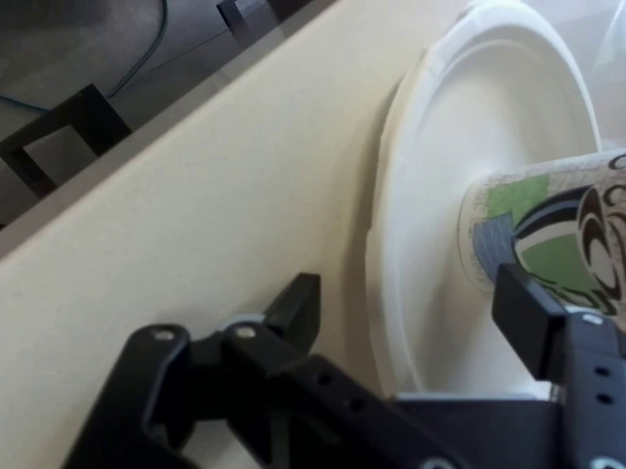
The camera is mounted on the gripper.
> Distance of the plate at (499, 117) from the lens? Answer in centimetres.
24.1 centimeters
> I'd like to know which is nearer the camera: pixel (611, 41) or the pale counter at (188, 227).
the pale counter at (188, 227)
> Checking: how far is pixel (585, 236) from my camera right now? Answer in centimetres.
17.6 centimeters
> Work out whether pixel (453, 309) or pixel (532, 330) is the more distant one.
pixel (453, 309)
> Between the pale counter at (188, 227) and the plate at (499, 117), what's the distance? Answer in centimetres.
17.6 centimeters
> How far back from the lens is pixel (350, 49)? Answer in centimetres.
17.4 centimeters
